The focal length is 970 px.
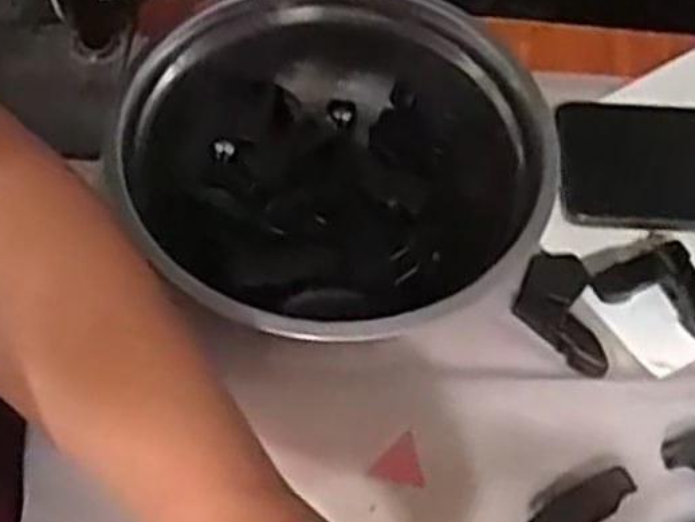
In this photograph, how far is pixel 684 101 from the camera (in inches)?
21.12

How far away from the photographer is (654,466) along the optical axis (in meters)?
0.43

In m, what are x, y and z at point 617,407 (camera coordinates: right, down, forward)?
(0.125, 0.068, 0.445)

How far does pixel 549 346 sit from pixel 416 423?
0.08 meters

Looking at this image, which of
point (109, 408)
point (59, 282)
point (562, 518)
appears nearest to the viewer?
point (109, 408)

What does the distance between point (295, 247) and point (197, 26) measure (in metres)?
0.12

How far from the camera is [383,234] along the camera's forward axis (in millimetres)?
440

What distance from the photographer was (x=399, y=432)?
43.6 centimetres

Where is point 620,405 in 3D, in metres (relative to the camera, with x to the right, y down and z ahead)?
(0.127, 0.067, 0.445)

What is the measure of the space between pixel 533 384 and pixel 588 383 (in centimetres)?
2.6

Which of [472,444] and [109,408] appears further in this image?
[472,444]

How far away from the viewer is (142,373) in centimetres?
29.8

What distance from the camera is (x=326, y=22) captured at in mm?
504

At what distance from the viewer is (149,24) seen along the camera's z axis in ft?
1.79

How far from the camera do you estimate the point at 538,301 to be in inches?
18.59

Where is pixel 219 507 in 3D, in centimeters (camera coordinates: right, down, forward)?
(-3.5, 6.7, 26.2)

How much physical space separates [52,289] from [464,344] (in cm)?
20.9

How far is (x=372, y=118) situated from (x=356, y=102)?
1.2 centimetres

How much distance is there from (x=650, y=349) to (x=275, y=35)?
0.810 feet

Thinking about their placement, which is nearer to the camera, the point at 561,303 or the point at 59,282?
the point at 59,282

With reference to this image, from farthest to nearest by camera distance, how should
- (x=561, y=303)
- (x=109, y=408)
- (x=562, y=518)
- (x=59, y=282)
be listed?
(x=561, y=303)
(x=562, y=518)
(x=59, y=282)
(x=109, y=408)

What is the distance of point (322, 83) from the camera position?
1.692 feet

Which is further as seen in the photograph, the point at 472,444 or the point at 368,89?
the point at 368,89
